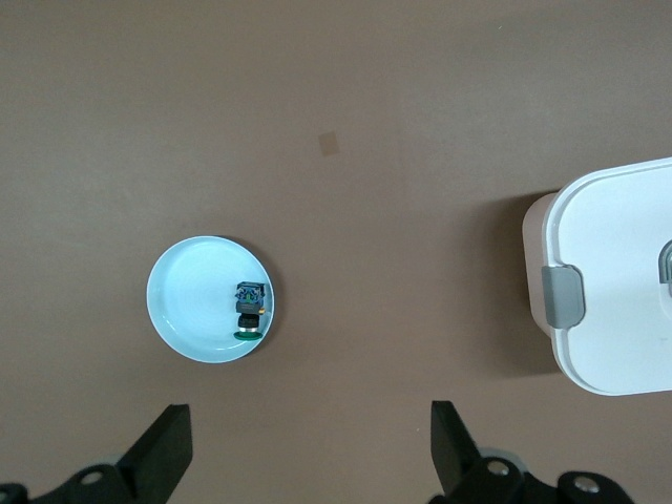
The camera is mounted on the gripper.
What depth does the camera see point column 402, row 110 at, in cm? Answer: 54.3 cm.
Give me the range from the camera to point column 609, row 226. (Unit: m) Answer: 0.395 m.
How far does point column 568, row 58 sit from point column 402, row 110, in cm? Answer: 22.2 cm.
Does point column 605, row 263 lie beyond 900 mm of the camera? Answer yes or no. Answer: No.
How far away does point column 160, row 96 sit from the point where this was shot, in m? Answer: 0.559 m.
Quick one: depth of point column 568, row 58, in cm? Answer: 52.2 cm.
